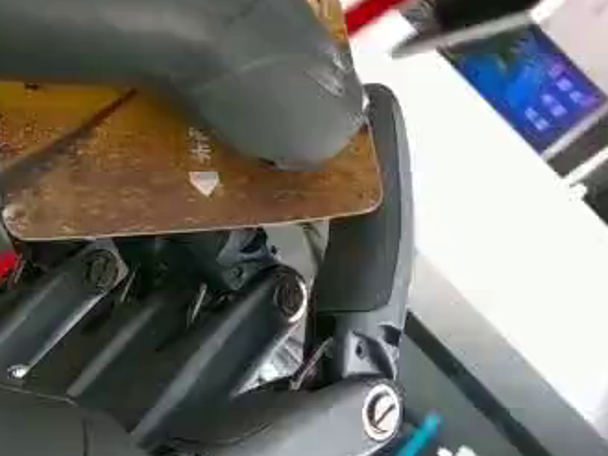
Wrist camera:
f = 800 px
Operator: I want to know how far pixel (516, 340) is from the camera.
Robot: Estimated at 3.81 metres.
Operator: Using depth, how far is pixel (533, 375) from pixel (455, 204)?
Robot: My estimate is 0.93 metres.
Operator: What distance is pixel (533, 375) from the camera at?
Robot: 3.83 metres or so.
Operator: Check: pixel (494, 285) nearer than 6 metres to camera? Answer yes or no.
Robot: yes
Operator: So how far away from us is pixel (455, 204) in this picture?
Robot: It's about 4.00 metres away.
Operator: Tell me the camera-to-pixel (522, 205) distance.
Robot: 4.14 metres or so.
